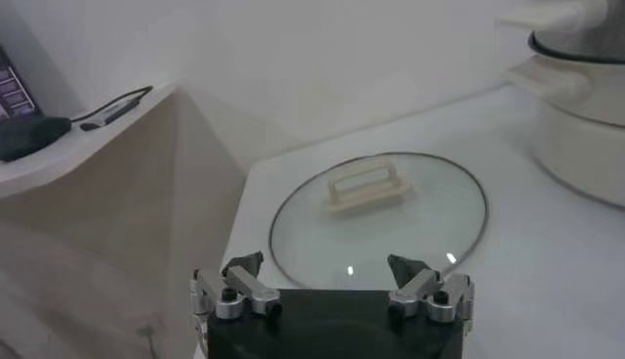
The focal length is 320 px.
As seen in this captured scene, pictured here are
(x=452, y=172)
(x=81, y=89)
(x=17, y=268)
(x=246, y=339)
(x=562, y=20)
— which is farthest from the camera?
(x=17, y=268)

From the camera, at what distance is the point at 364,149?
0.566 meters

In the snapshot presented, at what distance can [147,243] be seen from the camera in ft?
2.478

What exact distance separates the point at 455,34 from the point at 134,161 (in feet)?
2.169

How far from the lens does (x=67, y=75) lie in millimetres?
571

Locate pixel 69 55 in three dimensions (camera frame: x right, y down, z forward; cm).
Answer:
(-42.7, -22.0, 55.5)

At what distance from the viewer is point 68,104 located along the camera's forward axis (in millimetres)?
598

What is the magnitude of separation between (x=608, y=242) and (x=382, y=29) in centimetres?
44.0

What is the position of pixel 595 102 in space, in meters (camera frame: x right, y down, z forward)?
(0.244, -0.068, 0.276)

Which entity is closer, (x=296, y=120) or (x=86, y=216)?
(x=296, y=120)

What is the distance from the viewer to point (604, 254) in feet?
0.913

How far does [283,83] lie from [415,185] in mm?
312

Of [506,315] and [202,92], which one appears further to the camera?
[202,92]

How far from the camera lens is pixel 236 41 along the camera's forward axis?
1.821ft

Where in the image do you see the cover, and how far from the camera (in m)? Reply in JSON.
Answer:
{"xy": [420, 229], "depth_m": 0.368}

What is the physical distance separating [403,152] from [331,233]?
0.641ft

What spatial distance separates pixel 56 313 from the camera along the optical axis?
0.854 m

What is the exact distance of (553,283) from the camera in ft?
0.893
